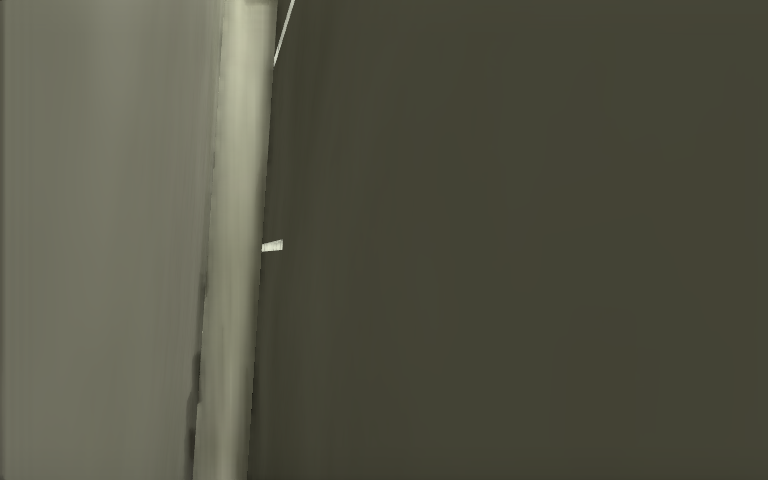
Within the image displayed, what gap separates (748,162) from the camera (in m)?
0.121

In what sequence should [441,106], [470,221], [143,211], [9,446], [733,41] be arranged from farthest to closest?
[441,106], [470,221], [143,211], [733,41], [9,446]

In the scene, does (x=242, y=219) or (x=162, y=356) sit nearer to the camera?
(x=162, y=356)

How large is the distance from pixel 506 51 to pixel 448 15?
0.237 feet

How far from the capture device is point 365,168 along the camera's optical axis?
44.3 cm

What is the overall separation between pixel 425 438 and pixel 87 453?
0.651 feet

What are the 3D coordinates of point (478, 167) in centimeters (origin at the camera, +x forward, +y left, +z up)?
(24.8, -3.2, 2.4)

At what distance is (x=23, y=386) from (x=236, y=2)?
4.735ft

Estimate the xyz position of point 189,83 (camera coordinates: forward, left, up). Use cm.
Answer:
(31.4, 8.3, 6.7)

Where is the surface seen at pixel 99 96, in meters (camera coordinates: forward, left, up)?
(0.094, 0.036, 0.018)

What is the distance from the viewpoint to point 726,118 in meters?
0.127

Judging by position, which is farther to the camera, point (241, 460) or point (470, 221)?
point (241, 460)

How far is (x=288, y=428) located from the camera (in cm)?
75.9

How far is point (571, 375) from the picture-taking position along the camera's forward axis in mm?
175

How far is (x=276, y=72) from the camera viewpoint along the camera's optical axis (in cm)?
132.2

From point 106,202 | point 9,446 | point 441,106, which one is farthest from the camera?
point 441,106

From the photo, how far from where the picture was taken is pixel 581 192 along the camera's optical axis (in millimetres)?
176

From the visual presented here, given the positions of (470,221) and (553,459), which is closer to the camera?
(553,459)

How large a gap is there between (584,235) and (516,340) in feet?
0.152

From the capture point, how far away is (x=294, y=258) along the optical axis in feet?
2.659

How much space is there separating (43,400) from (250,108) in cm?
138.0

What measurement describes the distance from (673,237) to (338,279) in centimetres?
38.5

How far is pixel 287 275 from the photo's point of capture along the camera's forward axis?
0.876 m
